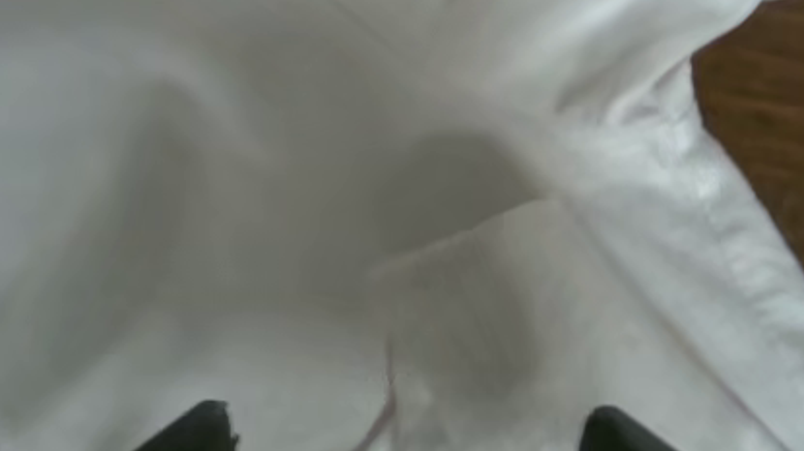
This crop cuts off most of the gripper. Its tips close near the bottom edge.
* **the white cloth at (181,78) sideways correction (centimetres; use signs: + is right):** -5.7
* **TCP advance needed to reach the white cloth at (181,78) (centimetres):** 8.6
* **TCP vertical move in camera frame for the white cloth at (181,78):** up
